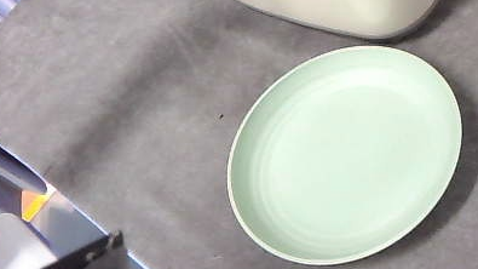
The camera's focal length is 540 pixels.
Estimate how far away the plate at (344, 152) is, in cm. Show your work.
True span ≈ 20.0 cm
Edges: (248, 234), (440, 75)
Apparent span = √((440 − 248)² + (234 − 75)²) = 249 px
Distance = focal length × true span / apparent span = 540 × 20.0 / 249 = 43.4 cm
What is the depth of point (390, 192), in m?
0.42
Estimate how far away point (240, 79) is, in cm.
55.9
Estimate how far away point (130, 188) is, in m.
0.54
